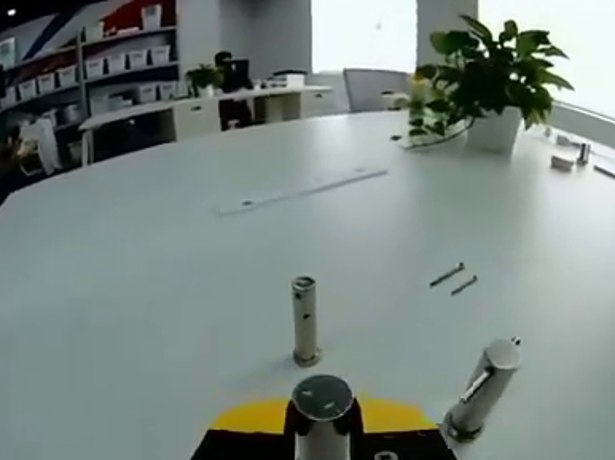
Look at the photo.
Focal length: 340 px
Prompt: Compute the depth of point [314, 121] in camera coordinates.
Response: 110.4 centimetres

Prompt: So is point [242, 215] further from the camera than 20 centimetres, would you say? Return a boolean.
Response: true

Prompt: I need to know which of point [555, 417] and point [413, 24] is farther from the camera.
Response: point [413, 24]

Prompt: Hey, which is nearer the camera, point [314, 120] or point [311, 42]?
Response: point [314, 120]

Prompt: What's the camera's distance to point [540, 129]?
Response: 131.5 centimetres

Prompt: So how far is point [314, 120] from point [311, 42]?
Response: 362.0 centimetres

